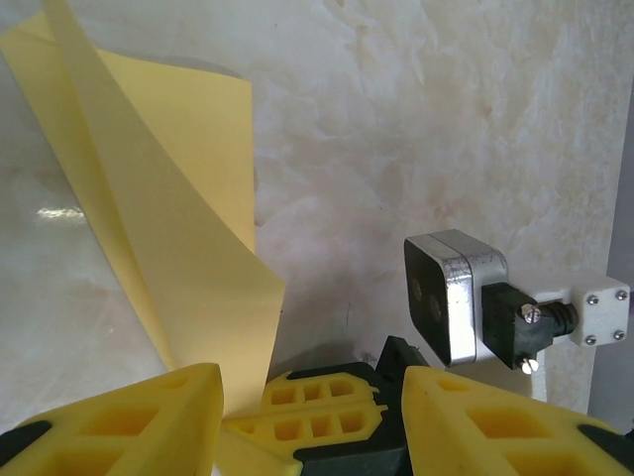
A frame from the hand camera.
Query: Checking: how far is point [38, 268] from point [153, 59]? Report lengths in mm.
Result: roughly 77 mm
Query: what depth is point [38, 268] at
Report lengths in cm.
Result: Estimated at 11.7 cm.
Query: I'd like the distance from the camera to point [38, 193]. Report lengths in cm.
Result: I'd say 11.5 cm.
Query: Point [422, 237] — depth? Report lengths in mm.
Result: About 166 mm.
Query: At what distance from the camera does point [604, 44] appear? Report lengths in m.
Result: Close to 0.425 m.
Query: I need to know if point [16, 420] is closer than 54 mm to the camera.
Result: nope
